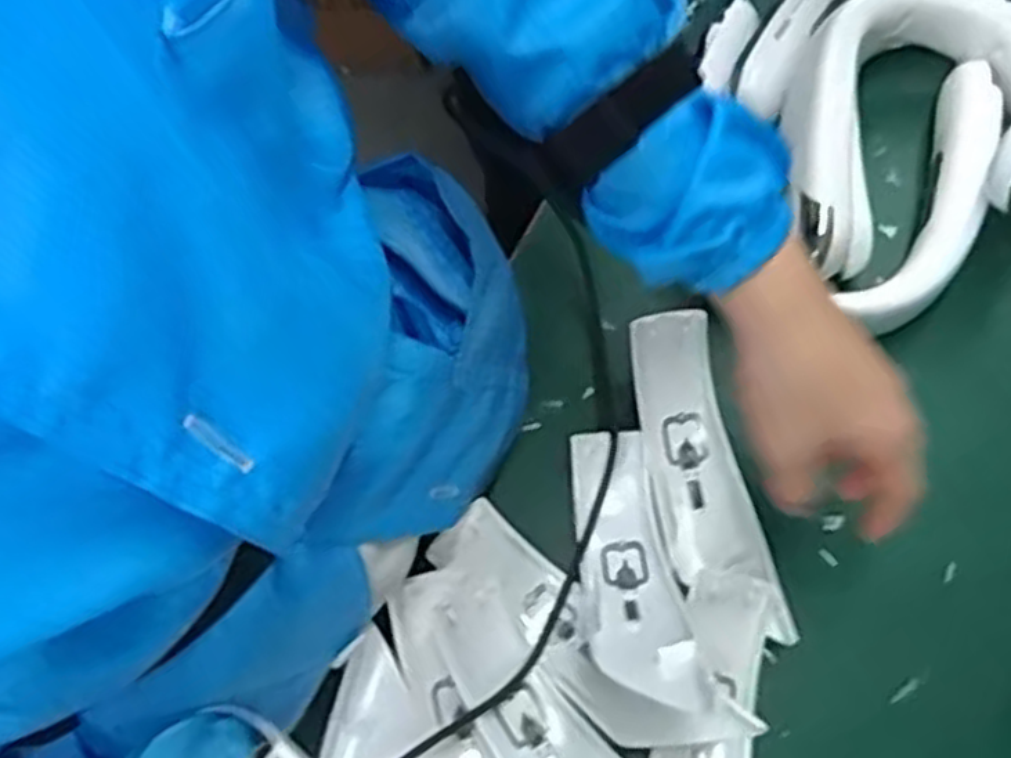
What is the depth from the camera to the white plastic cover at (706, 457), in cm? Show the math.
Opposite edges: (682, 309), (777, 644)
Physical size across the line of sight: about 18.6 cm
Size in the image = sqrt((777 - 682)^2 + (644 - 309)^2) = 348 px
Focal length: about 990 px
Distance = focal length * physical size / size in the image = 990 * 18.6 / 348 = 52.9 cm
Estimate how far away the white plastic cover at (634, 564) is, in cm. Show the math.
Opposite edges: (593, 433), (687, 717)
Physical size across the line of sight: about 15.2 cm
Size in the image = sqrt((687 - 593)^2 + (717 - 433)^2) = 299 px
Distance = focal length * physical size / size in the image = 990 * 15.2 / 299 = 50.3 cm
